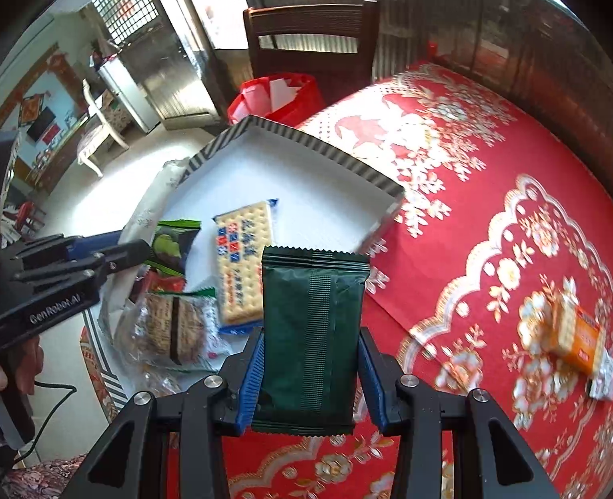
Question: Locate the red tablecloth and estimate the distance from the camera (centimeters).
Answer: (484, 235), 20 centimeters

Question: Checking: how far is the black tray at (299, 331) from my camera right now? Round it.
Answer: can't see any black tray

Question: Is the cracker pack at (242, 263) less than 40 centimeters out from the lens?
Answer: yes

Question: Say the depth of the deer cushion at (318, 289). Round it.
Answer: no deer cushion in view

